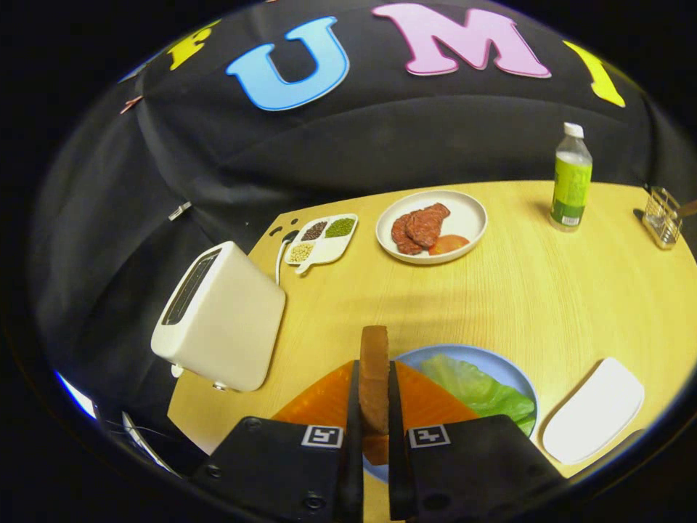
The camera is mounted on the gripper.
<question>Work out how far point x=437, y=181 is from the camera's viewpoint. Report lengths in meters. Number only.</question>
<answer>0.546</answer>
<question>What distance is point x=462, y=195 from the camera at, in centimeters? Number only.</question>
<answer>41.7</answer>
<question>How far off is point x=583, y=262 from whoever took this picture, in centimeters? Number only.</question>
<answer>23.1</answer>
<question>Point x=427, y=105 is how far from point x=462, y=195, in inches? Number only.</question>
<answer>9.9</answer>
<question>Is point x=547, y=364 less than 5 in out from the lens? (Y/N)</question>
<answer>N</answer>
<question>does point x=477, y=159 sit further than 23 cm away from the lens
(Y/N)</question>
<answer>Y</answer>
